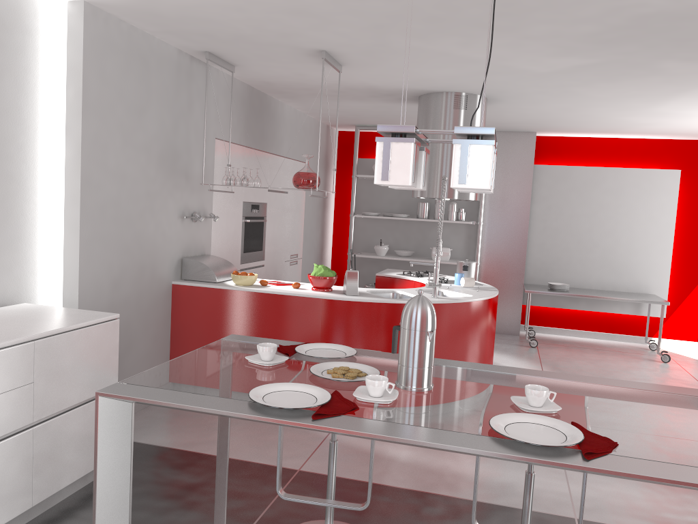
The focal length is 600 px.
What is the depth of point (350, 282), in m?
4.40
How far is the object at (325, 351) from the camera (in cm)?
209.7
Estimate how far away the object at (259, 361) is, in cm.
195.2
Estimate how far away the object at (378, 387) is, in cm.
163.5
